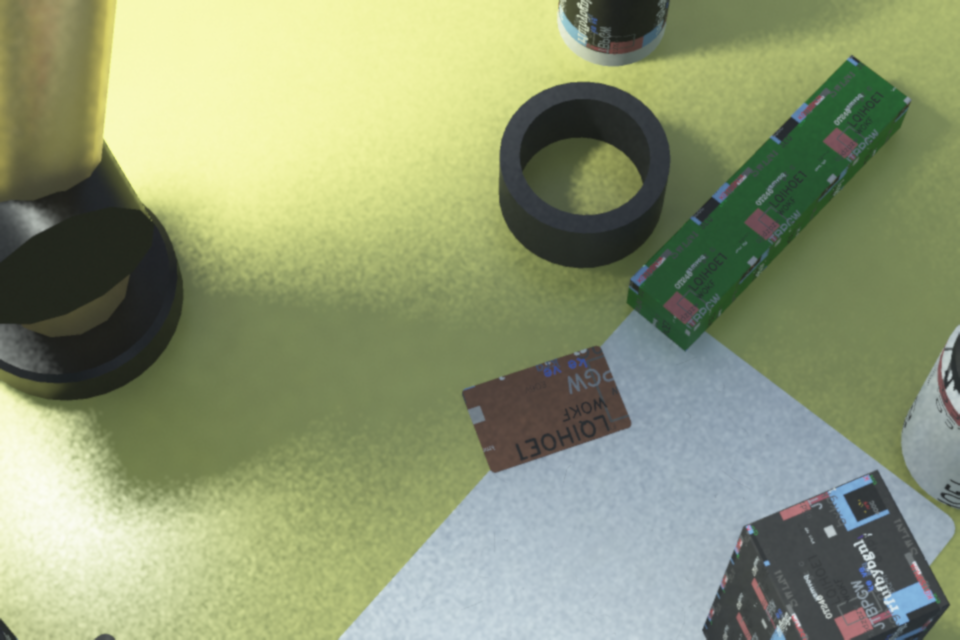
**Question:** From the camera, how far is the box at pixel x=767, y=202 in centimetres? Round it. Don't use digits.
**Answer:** One hundred eighteen centimetres.

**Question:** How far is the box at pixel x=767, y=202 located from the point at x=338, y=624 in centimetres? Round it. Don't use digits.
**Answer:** Thirty-five centimetres.

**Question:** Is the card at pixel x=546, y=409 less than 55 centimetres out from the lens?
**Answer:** No.

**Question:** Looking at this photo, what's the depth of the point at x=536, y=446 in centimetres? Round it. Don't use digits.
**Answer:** One hundred sixteen centimetres.

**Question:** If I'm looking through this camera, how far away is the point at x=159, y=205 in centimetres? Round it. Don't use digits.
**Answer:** One hundred twenty-two centimetres.

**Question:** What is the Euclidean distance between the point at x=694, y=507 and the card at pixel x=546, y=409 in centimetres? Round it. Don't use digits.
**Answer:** Ten centimetres.

